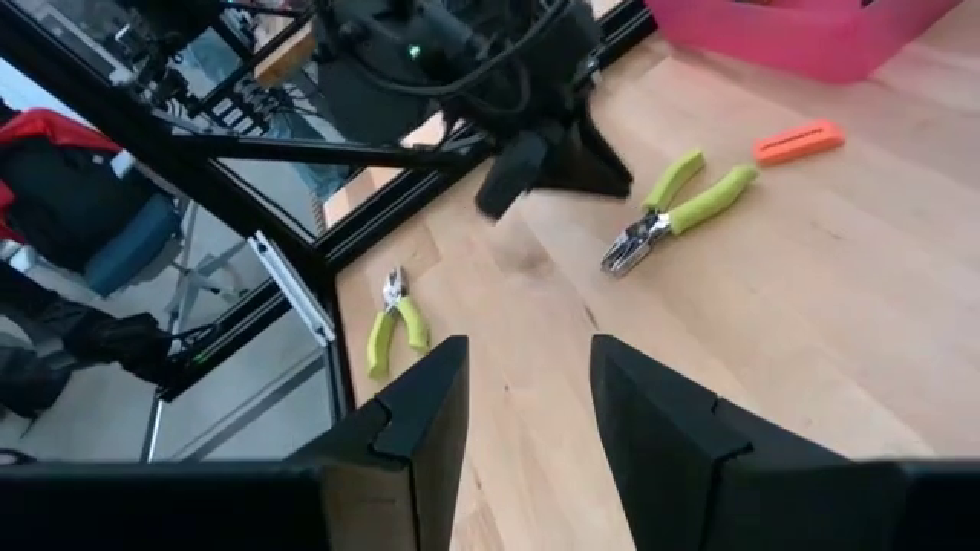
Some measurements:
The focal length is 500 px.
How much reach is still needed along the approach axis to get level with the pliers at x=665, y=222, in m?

0.285 m.

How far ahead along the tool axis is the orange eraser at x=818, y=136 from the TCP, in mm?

287 mm.

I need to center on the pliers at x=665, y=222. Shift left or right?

Right.

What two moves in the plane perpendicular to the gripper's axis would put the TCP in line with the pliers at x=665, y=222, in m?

Right by 0.129 m; down by 0.046 m.

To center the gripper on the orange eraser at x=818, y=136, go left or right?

Right.

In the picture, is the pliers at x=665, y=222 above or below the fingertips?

Above.

